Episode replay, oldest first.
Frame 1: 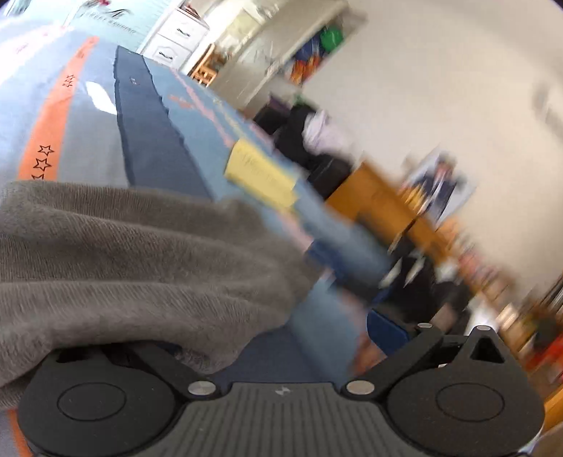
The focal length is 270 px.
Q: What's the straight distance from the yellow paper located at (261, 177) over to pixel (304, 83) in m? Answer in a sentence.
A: Pixel (304, 83) lies at a distance from the yellow paper located at (261, 177) of about 2.23 m.
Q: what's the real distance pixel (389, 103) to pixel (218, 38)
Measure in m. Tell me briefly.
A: distance from pixel (389, 103) to pixel (218, 38) is roughly 3.55 m
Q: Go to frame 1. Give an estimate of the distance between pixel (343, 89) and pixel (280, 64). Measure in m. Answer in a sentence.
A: The real-world distance between pixel (343, 89) and pixel (280, 64) is approximately 0.66 m.
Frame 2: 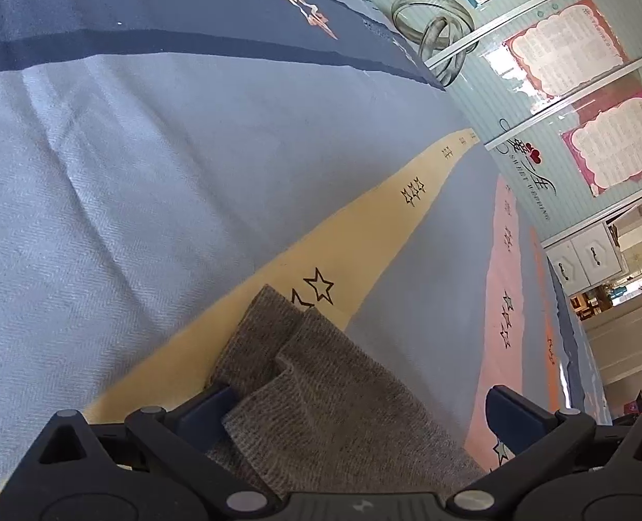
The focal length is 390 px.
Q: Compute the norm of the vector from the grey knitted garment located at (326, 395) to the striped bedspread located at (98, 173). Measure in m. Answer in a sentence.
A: Measured in 3D, the distance from the grey knitted garment located at (326, 395) to the striped bedspread located at (98, 173) is 0.15 m.
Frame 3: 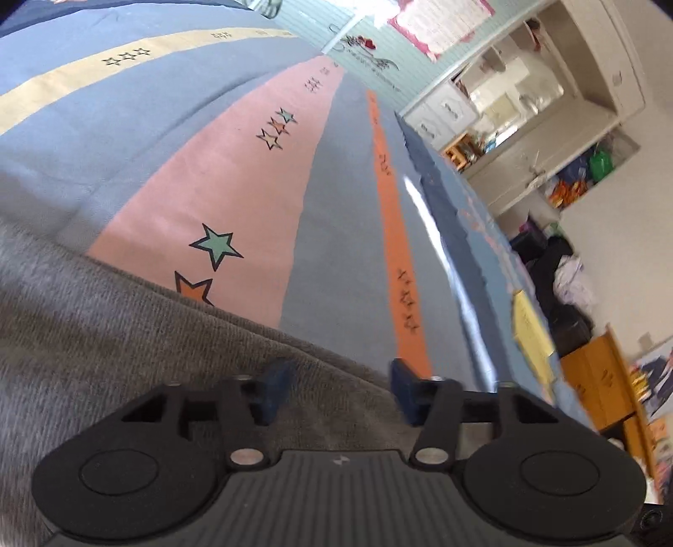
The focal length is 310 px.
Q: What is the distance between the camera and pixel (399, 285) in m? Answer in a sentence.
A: By my estimate, pixel (399, 285) is 0.33 m from the camera.
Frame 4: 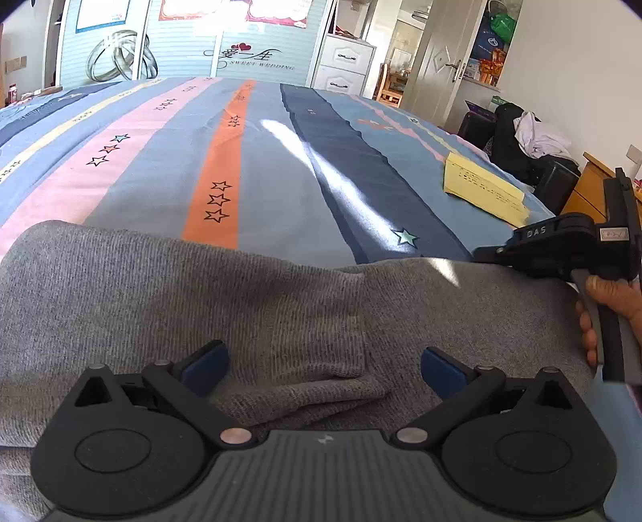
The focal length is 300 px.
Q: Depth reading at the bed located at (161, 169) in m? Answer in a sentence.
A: Seen from the camera, the bed located at (161, 169) lies at a depth of 0.31 m.
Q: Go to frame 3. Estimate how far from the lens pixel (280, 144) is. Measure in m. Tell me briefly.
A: From the lens, pixel (280, 144) is about 0.32 m away.
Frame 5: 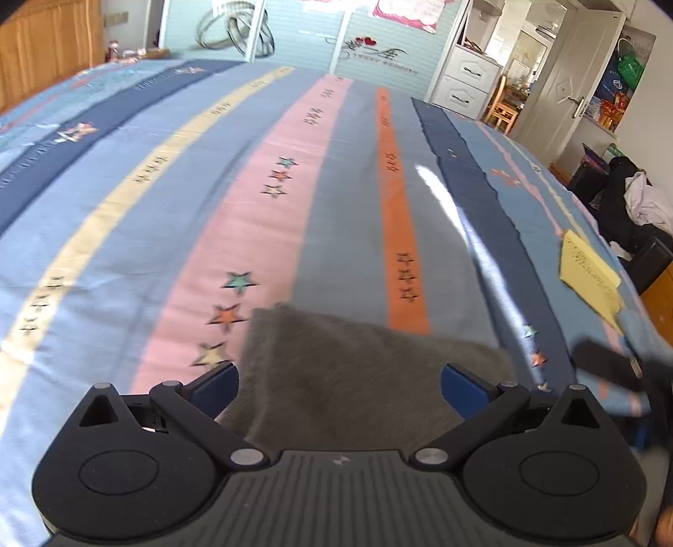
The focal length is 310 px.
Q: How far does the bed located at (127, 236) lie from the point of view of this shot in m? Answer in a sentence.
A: The bed located at (127, 236) lies at roughly 0.33 m from the camera.
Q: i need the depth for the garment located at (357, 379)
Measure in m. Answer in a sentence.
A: The z-distance from the camera to the garment located at (357, 379) is 0.23 m.
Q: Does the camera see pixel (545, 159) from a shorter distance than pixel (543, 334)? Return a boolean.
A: False
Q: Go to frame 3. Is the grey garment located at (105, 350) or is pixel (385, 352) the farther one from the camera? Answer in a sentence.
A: Of the grey garment located at (105, 350) and pixel (385, 352), the more distant from the viewpoint is pixel (385, 352).
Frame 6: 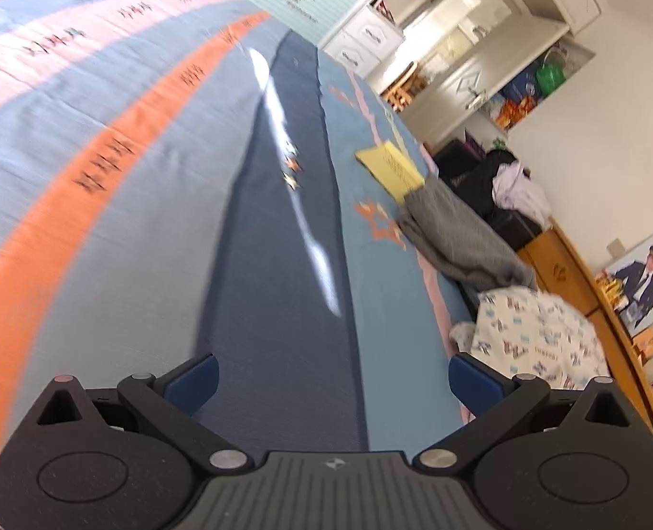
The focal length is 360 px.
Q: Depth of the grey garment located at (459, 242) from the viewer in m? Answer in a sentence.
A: Looking through the camera, the grey garment located at (459, 242) is about 0.60 m away.
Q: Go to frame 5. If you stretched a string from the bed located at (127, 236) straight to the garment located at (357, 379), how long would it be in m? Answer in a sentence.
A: The vector from the bed located at (127, 236) to the garment located at (357, 379) has a length of 0.33 m.
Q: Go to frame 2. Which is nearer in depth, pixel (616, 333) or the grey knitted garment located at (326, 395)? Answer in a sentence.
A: Of pixel (616, 333) and the grey knitted garment located at (326, 395), nearest the camera position is the grey knitted garment located at (326, 395).
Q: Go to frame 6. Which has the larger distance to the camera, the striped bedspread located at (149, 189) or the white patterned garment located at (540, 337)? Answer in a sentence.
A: Comparing how far the striped bedspread located at (149, 189) and the white patterned garment located at (540, 337) are from the camera, the farther is the white patterned garment.
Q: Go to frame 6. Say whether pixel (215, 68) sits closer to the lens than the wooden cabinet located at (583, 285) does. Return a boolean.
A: True
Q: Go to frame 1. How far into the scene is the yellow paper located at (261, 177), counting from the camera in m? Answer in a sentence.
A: The distance from the camera to the yellow paper located at (261, 177) is 0.65 m.
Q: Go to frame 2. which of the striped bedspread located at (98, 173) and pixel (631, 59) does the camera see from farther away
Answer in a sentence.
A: Of the two, the striped bedspread located at (98, 173) and pixel (631, 59), the farther is pixel (631, 59).
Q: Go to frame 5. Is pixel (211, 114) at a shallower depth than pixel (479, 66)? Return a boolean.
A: True
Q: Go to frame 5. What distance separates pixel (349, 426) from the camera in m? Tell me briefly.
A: The depth of pixel (349, 426) is 0.21 m.
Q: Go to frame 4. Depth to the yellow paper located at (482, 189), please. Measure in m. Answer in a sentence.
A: The distance between the camera and the yellow paper located at (482, 189) comes out to 0.53 m.
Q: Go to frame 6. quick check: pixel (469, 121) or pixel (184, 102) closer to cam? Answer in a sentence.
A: Of pixel (469, 121) and pixel (184, 102), the one in front from the camera's view is pixel (184, 102).
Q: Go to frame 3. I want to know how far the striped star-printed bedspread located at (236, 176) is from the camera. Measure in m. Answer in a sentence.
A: From the lens, the striped star-printed bedspread located at (236, 176) is about 0.24 m away.
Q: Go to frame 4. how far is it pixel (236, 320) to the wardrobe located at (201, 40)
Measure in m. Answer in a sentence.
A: The distance separating pixel (236, 320) and the wardrobe located at (201, 40) is roughly 2.27 m.
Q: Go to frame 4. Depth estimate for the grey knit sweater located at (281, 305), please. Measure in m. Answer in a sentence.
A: From where the picture was taken, the grey knit sweater located at (281, 305) is about 0.16 m away.
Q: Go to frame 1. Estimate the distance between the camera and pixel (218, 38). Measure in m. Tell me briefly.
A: Along the camera's viewing axis, pixel (218, 38) is 3.77 m out.
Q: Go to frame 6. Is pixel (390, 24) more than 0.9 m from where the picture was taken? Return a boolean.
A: True
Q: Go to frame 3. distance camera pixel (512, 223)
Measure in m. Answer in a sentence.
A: By my estimate, pixel (512, 223) is 2.30 m from the camera.
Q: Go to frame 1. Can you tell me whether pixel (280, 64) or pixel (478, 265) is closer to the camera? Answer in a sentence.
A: The nearer to the camera, of pixel (280, 64) and pixel (478, 265), is pixel (478, 265).
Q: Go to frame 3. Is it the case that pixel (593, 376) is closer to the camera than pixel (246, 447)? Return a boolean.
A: False
